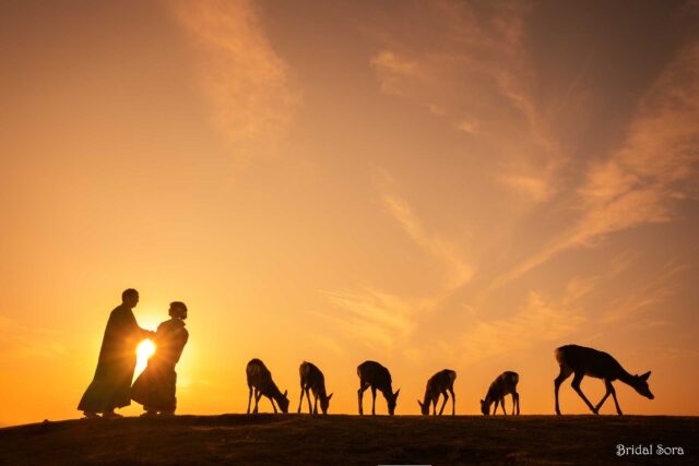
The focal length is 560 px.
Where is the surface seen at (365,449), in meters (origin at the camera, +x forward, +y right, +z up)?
(12.74, 0.36, -4.93)

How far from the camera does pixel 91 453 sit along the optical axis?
12914mm

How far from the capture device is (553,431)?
14.4 meters

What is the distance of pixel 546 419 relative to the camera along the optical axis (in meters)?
16.4

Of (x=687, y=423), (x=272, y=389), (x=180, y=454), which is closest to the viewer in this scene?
(x=180, y=454)

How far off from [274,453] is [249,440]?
136 centimetres

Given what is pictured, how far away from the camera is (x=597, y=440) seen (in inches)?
522

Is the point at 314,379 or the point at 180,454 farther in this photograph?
the point at 314,379

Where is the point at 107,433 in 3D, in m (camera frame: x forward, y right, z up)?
(14.48, -6.27, -5.21)

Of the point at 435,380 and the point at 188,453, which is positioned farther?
the point at 435,380

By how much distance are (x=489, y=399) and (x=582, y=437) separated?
21.1 meters

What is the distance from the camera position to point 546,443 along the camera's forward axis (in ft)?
42.7

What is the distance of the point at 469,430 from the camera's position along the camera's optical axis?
14.5 m

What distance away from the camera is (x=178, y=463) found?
458 inches

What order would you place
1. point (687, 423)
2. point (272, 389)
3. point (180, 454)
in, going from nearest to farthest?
point (180, 454) → point (687, 423) → point (272, 389)

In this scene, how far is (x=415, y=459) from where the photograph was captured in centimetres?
1201

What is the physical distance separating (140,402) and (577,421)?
506 inches

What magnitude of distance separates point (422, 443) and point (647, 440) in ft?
17.9

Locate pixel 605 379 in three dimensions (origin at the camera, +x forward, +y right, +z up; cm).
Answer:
(2192, 1005, -574)

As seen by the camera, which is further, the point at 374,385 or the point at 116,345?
the point at 374,385

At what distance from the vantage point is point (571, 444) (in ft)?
42.2

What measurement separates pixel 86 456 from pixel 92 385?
4.43 m

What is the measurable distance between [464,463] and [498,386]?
74.6 ft
